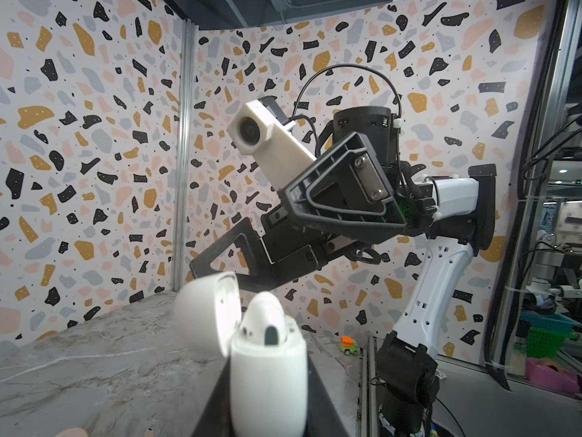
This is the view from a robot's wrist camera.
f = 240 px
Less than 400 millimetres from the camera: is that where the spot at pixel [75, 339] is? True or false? False.
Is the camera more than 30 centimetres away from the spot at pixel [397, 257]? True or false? True.
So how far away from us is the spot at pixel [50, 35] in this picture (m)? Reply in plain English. Measured from the camera, the spot at pixel [50, 35] is 0.509 metres away.
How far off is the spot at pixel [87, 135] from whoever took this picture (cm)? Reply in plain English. In this image, the depth of the spot at pixel [87, 135] is roughly 59.9 centimetres.
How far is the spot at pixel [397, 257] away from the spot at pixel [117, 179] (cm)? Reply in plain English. Between the spot at pixel [397, 257] and the spot at pixel [117, 179], the distance is 85.6 centimetres.
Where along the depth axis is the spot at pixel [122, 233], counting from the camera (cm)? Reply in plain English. The distance from the camera to the spot at pixel [122, 233] is 71.7 centimetres.
